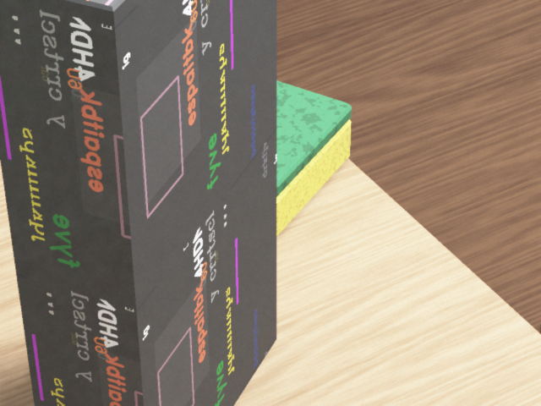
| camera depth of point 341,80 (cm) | 182.6 |
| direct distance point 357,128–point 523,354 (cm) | 123.8 |
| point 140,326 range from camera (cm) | 40.8 |
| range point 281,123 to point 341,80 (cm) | 125.3 |
